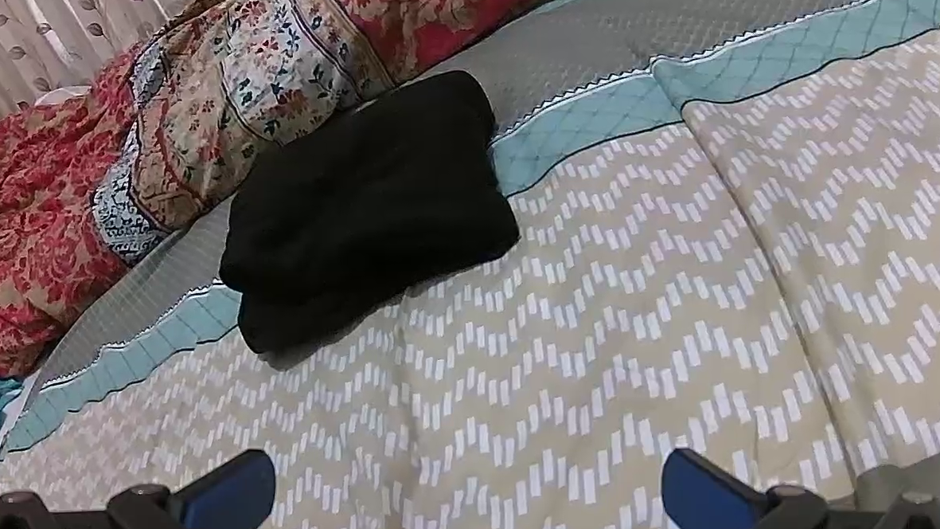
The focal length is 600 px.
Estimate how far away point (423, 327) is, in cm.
35.2
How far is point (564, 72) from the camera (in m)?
0.457
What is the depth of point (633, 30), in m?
0.459
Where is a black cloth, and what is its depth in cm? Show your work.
Pixel: (384, 202)
Opposite edges: (223, 280), (487, 154)
Apparent span = √((487 − 223)² + (280 − 154)²) = 293 px
True span ≈ 19.3 cm
Distance from the camera = focal length × true span ÷ apparent span = 600 × 19.3 ÷ 293 = 39.5 cm
